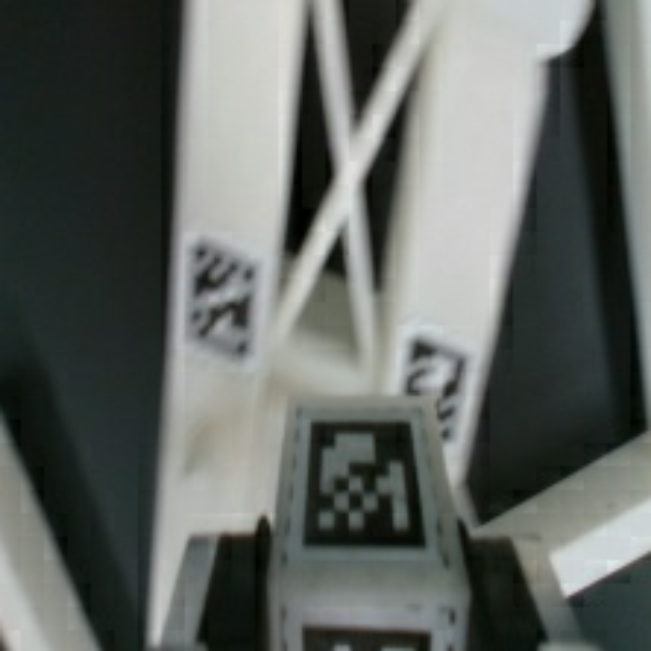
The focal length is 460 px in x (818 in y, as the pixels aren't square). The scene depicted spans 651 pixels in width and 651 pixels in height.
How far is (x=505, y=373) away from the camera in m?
0.27

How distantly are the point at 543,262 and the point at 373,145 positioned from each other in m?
0.15

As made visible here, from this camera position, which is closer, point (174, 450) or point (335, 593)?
point (335, 593)

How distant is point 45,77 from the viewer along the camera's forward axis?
0.749ft

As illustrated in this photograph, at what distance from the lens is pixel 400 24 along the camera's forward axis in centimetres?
22.6

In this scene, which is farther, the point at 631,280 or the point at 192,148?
the point at 631,280

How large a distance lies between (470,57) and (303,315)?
75mm

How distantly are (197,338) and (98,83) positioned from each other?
4.98 inches

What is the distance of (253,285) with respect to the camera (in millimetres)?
148

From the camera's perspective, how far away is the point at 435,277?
0.492 ft

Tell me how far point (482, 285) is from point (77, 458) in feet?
0.77

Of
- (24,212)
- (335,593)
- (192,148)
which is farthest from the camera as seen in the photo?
(24,212)

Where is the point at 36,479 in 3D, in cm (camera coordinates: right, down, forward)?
(-17.0, 5.1, 27.5)

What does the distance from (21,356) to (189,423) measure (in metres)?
0.16

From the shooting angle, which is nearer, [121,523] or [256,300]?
[256,300]

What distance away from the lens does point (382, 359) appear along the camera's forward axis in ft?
0.53

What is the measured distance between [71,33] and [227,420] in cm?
14.8

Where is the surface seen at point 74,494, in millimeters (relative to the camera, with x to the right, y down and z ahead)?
(-149, 56, 278)

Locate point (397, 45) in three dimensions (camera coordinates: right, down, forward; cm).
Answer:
(3.5, -7.8, 22.8)

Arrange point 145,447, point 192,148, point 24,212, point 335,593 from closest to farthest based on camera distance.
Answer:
point 335,593 → point 192,148 → point 24,212 → point 145,447

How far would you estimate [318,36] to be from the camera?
0.23m

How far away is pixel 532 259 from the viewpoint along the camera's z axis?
253 mm

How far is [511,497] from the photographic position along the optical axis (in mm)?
285
